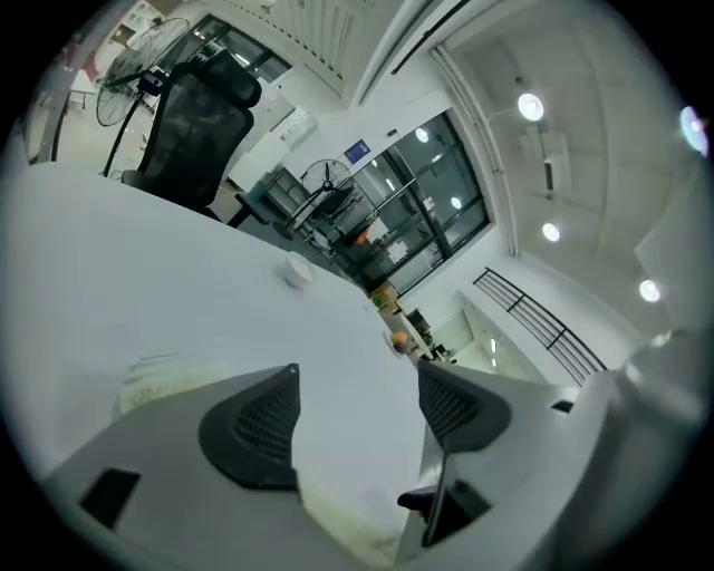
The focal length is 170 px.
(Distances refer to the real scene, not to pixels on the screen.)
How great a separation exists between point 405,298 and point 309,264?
176.96 inches

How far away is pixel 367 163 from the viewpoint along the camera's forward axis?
2.763m

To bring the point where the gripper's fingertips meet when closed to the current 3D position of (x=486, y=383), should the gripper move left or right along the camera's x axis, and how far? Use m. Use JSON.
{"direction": "right", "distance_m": 0.043}

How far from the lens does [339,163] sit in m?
2.597

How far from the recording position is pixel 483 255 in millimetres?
4450

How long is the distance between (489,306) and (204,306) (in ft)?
18.264

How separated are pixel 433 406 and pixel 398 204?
407.3 cm

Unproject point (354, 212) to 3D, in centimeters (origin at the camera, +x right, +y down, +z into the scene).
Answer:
(-5.6, -150.8, 331.6)

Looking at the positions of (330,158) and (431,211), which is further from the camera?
(431,211)

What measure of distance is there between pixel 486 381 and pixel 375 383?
41.3 centimetres

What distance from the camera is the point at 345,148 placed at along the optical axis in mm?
2537

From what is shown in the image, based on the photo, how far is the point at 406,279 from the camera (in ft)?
15.354

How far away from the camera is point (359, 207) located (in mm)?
3284

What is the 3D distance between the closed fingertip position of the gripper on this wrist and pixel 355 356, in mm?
335

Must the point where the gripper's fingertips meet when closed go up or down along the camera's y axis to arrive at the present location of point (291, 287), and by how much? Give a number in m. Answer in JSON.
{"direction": "up", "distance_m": 0.049}

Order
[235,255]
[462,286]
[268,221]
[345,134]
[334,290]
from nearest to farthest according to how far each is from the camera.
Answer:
[235,255], [334,290], [268,221], [345,134], [462,286]

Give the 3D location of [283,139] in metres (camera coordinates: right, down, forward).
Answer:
(-1.147, -2.292, 2.035)

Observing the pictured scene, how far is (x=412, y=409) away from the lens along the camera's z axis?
44.6 cm

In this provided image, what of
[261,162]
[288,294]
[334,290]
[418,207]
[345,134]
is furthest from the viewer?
[418,207]

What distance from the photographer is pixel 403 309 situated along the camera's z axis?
4761 millimetres

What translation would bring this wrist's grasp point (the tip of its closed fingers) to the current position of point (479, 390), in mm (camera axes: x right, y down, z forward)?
(38, -14, -61)

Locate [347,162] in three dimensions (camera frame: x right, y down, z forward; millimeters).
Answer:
(-171, -2248, 2670)

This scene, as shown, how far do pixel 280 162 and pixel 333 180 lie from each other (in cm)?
96.9

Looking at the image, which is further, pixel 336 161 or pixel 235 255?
pixel 336 161

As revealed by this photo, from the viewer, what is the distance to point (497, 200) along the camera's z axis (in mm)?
3542

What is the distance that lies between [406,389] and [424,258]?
4.447 metres

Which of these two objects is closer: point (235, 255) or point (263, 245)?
point (235, 255)
